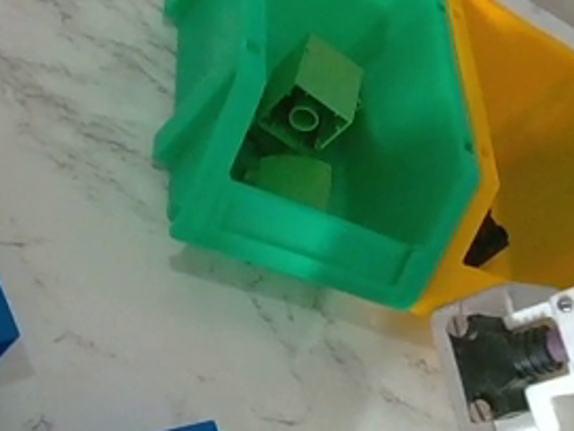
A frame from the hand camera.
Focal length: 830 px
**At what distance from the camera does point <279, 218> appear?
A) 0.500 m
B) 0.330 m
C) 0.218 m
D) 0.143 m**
B) 0.330 m

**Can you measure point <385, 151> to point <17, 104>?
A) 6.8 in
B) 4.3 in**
A) 6.8 in

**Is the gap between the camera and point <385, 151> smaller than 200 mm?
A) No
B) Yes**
A) No

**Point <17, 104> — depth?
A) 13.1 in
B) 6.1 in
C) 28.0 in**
A) 13.1 in

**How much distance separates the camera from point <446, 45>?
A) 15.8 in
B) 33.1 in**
A) 15.8 in

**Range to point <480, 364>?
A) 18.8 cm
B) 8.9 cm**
A) 18.8 cm

